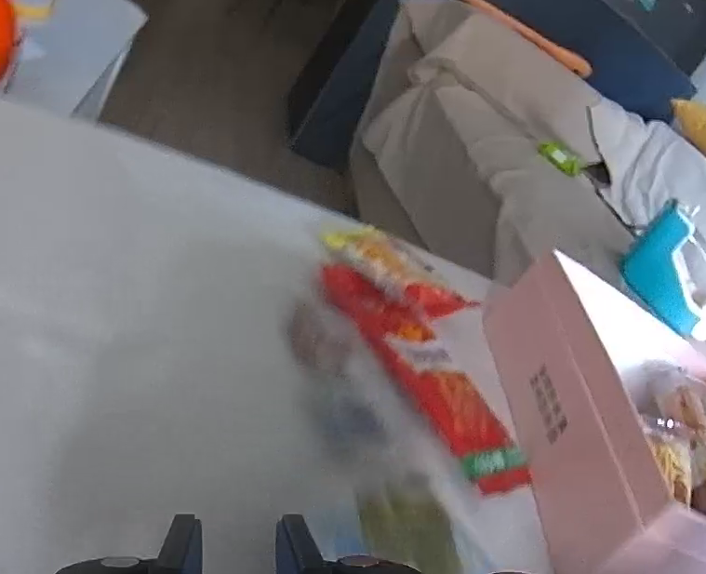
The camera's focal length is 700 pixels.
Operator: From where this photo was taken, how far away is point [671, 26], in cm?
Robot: ~199.1 cm
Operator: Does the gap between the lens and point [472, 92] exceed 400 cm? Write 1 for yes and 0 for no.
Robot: 0
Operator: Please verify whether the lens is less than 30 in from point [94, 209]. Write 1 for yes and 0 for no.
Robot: 1
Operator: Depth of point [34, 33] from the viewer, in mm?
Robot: ~727 mm
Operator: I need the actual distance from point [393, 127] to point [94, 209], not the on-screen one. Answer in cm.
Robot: ~142.3 cm
